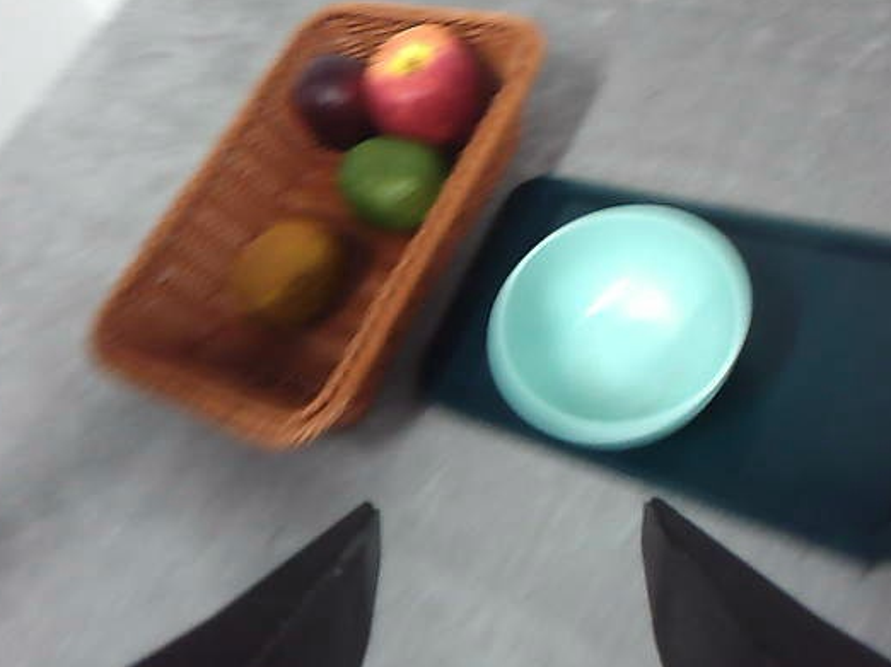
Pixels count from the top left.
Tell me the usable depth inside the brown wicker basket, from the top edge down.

6 cm

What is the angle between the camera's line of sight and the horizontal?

53 deg

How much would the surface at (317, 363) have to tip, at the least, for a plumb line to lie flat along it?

88 deg

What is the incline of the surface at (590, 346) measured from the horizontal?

24 deg

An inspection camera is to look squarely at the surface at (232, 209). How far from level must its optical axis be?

22 deg

